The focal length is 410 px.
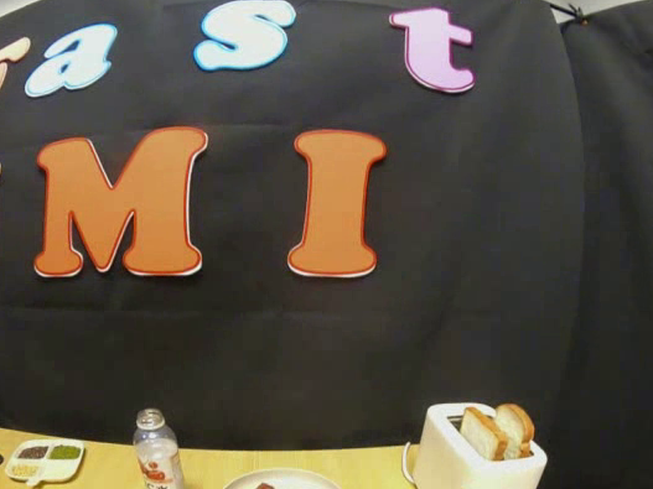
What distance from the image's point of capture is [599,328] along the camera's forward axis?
0.696 meters

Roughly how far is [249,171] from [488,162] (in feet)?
1.557

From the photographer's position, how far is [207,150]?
2.297 feet

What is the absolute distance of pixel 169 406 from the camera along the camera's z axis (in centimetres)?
68.4

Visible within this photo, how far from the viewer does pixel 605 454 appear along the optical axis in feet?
1.847

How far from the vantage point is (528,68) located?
2.632ft

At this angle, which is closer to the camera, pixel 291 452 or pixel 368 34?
pixel 291 452

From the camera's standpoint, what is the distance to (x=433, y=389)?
29.41 inches

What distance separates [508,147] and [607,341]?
0.512m

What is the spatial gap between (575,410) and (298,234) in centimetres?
73.9

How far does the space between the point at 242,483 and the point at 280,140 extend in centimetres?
67.6

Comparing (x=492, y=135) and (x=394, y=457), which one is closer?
(x=394, y=457)

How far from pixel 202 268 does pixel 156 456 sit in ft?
1.246

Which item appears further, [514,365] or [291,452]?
[514,365]

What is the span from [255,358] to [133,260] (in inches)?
12.36

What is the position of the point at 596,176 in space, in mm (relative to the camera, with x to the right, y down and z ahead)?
(623, -222, 778)

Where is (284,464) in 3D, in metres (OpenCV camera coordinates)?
(-0.081, 0.439, 0.603)

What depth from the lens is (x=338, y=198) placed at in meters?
0.729

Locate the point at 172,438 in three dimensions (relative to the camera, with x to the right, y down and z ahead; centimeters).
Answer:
(-22.0, 29.3, 46.0)

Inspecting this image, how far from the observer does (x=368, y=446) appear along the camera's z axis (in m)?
0.728

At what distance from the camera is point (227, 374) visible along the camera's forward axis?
0.699 m
